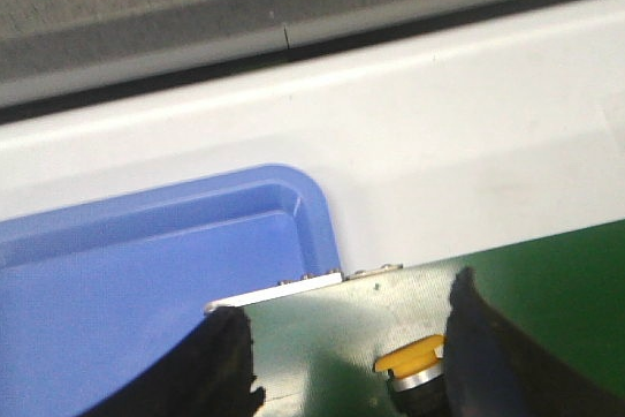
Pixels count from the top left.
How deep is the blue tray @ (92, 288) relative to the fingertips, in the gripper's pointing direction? 23.2 cm in the pointing direction.
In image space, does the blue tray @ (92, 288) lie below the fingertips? No.
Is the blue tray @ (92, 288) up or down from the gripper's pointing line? Move down.
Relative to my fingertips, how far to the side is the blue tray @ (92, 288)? Just about 16.1 cm to the left.
